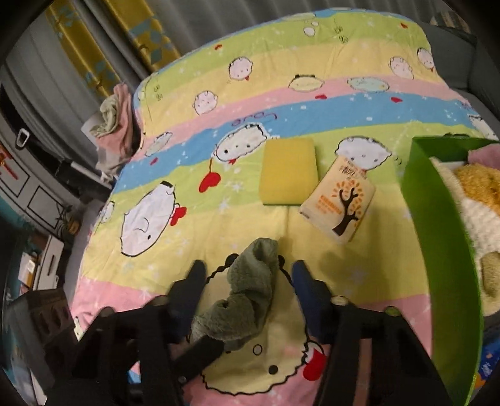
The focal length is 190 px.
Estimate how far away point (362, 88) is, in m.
0.296
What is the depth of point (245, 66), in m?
0.413
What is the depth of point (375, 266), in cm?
14.4
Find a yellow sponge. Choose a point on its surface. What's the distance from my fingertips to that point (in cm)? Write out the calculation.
Where the fingertips would meet: at (250, 266), depth ≈ 12.9 cm
Yellow sponge: at (289, 175), depth ≈ 20.3 cm
Forward = object depth − fingertip depth = 20.3 − 12.9 = 7.4 cm
Right of the fingertips ≈ 4.3 cm
Down from the fingertips ≈ -7.8 cm
Total distance = √(forward² + right² + down²) = √(7.4² + 4.3² + (-7.8)²) = 11.6 cm
